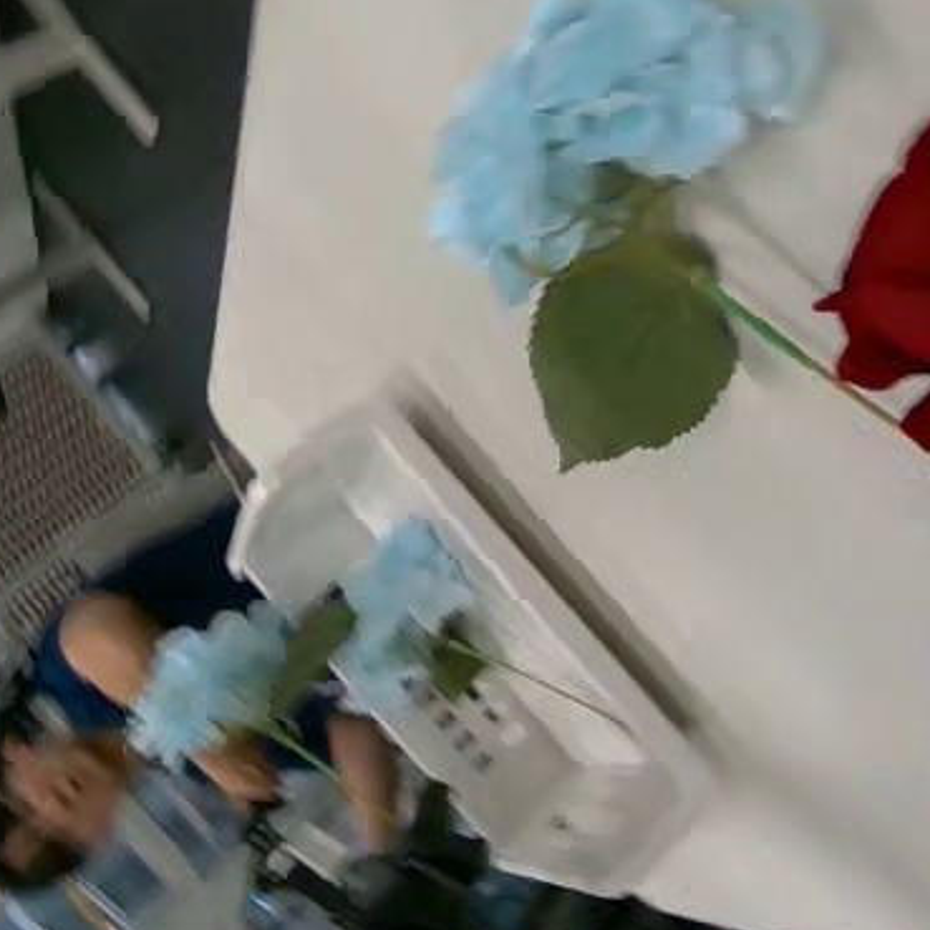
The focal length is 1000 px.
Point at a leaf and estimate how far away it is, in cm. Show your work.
Location: (628, 344)
Endpoints: (600, 251), (660, 444)
Span in pixels = √((660 − 600)² + (444 − 251)²) = 202 px
True span ≈ 8.1 cm
Distance from the camera = focal length × true span / span in pixels = 1000 × 8.1 / 202 = 40.1 cm
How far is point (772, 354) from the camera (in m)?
0.403
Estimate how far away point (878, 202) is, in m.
0.252
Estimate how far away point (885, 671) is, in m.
0.478
